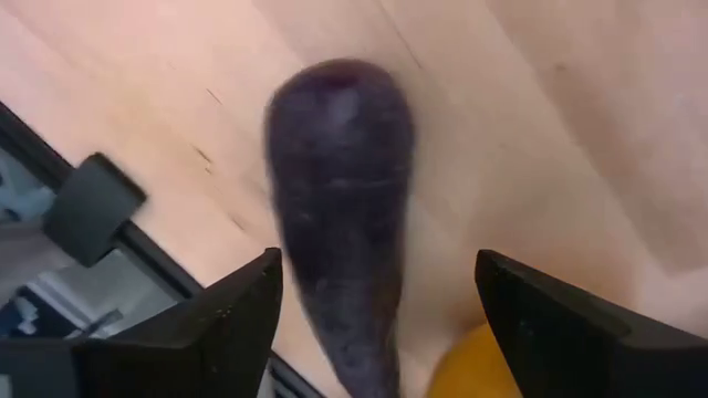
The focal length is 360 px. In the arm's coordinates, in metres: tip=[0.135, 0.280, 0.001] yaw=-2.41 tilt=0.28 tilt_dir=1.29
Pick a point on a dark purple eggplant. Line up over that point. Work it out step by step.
Dark purple eggplant: pixel (344, 210)
Where the gripper would land: (385, 263)
Gap right in the picture ~ -0.010 m
Gap up in the picture ~ 0.024 m
Picture right, in the arm's axes = (cos(yaw), sin(yaw)) = (cos(-2.41), sin(-2.41)) = (-0.744, -0.668)
Picture up, in the arm's axes = (-sin(yaw), cos(yaw)) = (0.668, -0.744)
Move = gap right * picture right + gap up * picture up = -0.010 * (-0.744, -0.668) + 0.024 * (0.668, -0.744) = (0.023, -0.011) m
New position = tip + move = (0.135, 0.280) + (0.023, -0.011) = (0.158, 0.269) m
Length of the move = sqrt(0.023**2 + (-0.011)**2) = 0.025 m
Already lined up (within 0.02 m)? 0.025 >= 0.02, so no
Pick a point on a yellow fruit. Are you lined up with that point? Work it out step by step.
Yellow fruit: pixel (481, 365)
Where the gripper would land: (385, 263)
Gap right in the picture ~ 0.032 m
Gap up in the picture ~ -0.022 m
Picture right, in the arm's axes = (cos(yaw), sin(yaw)) = (cos(-2.41), sin(-2.41)) = (-0.744, -0.668)
Picture up, in the arm's axes = (-sin(yaw), cos(yaw)) = (0.668, -0.744)
Move = gap right * picture right + gap up * picture up = 0.032 * (-0.744, -0.668) + (-0.022) * (0.668, -0.744) = (-0.039, -0.005) m
New position = tip + move = (0.135, 0.280) + (-0.039, -0.005) = (0.096, 0.275) m
Length of the move = sqrt((-0.039)**2 + (-0.005)**2) = 0.039 m
Lined up (within 0.02 m)? 0.039 >= 0.02, so no
